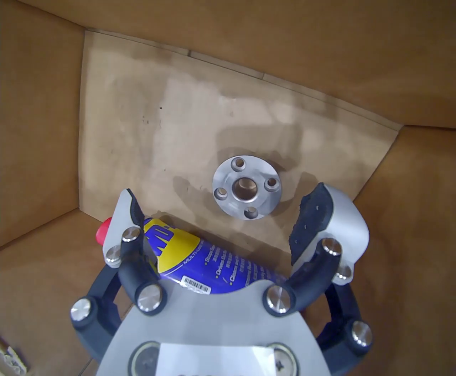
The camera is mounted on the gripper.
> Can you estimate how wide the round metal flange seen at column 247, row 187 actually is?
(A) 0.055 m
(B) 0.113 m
(A) 0.055 m
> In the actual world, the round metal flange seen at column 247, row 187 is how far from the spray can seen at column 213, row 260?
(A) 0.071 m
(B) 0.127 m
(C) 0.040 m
(A) 0.071 m
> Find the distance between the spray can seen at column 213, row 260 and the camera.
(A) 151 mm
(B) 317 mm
(A) 151 mm
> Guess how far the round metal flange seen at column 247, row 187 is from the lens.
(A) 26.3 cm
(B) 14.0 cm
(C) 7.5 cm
(B) 14.0 cm
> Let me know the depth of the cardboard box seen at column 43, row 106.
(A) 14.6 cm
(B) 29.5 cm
(A) 14.6 cm
